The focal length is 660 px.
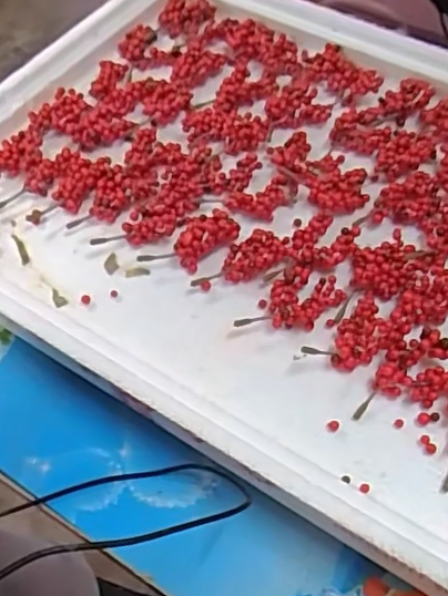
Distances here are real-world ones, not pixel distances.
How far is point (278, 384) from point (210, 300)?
0.325ft

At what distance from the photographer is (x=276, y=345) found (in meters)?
0.503

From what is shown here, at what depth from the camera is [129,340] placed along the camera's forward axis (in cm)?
51.6

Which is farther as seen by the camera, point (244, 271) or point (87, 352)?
point (244, 271)

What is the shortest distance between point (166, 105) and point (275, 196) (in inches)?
6.43

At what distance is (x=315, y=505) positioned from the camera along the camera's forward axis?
394mm

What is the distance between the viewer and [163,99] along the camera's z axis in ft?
2.217

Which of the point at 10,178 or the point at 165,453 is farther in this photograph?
the point at 10,178

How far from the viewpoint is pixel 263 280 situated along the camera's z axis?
538 millimetres

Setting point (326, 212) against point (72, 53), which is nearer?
point (326, 212)

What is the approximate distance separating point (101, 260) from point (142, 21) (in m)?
0.328

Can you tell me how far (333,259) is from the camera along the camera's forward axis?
1.742ft

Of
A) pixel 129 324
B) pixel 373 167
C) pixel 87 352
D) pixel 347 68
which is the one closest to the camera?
pixel 87 352

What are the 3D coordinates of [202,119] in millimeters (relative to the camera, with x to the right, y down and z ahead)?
(-18, -167, 656)

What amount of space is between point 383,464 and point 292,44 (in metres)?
0.461

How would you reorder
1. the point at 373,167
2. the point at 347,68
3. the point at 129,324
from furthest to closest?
1. the point at 347,68
2. the point at 373,167
3. the point at 129,324

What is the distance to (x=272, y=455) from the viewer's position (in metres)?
0.420

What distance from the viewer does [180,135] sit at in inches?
25.50

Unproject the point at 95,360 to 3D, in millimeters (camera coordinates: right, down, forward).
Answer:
(-90, 47, 479)

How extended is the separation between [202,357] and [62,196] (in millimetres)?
219

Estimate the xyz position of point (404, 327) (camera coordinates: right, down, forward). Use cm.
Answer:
(13.2, 2.2, 47.2)

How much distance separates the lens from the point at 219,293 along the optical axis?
541 mm

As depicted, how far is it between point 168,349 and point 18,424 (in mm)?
132
